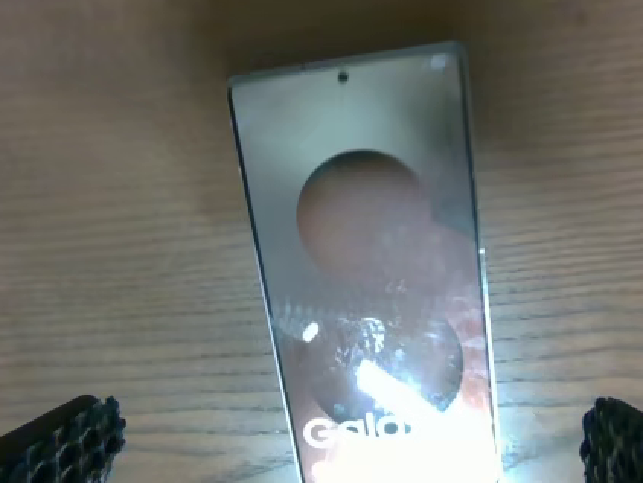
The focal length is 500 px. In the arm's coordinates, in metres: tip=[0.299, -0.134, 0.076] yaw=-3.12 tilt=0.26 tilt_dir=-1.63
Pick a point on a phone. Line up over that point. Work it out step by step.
Phone: at (363, 267)
Spot straight below the gripper: (344, 312)
Error right in the picture ≈ 0.006 m
Error up in the picture ≈ 0.016 m
Picture right, in the arm's axes = (cos(yaw), sin(yaw)) = (cos(-3.12), sin(-3.12)) = (-1.000, -0.022)
Picture up, in the arm's axes = (-sin(yaw), cos(yaw)) = (0.022, -1.000)
Move = error right × picture right + error up × picture up = 0.006 × (-1.000, -0.022) + 0.016 × (0.022, -1.000) = (-0.006, -0.016) m
Target = tip + move = (0.299, -0.134) + (-0.006, -0.016) = (0.293, -0.150) m
Length of the move = √((-0.006)² + (-0.016)²) = 0.017 m
Lined up before the move (within 0.02 m)? 0.017 < 0.02, so yes
